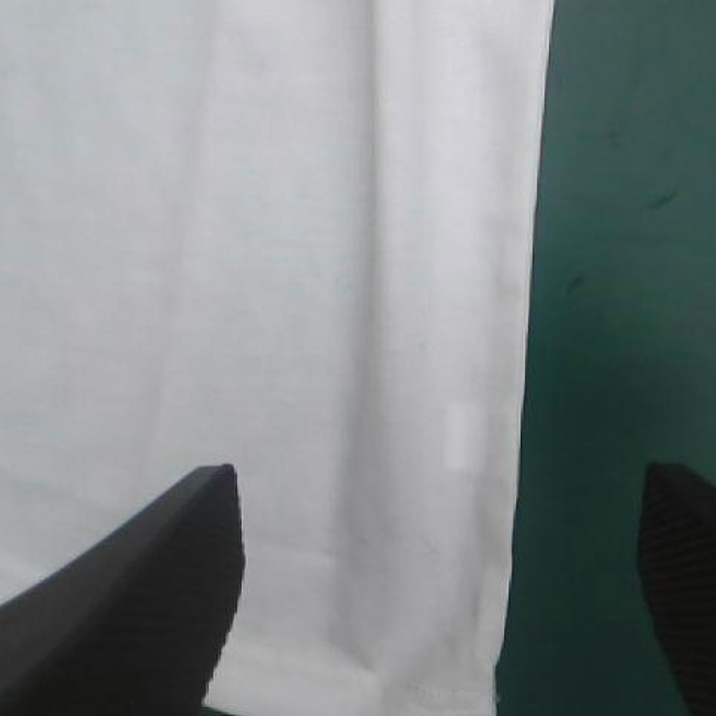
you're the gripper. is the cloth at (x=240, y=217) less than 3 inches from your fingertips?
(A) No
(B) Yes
A
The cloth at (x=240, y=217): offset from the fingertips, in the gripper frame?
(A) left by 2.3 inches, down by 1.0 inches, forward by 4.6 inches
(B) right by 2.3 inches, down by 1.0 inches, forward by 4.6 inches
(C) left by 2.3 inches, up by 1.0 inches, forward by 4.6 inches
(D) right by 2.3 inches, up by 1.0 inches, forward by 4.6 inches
C
